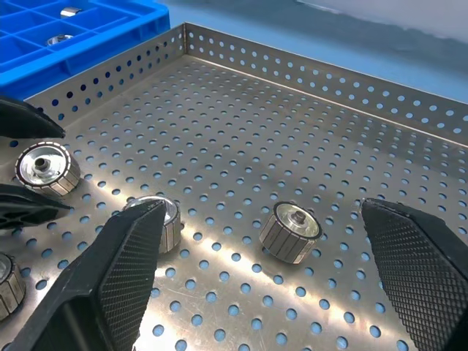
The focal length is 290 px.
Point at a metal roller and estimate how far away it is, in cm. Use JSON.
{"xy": [289, 234], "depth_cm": 18.3}
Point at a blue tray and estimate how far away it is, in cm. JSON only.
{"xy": [36, 17], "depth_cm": 38.1}
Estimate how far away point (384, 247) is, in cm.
8.9
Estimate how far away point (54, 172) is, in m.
0.225
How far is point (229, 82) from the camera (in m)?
0.380
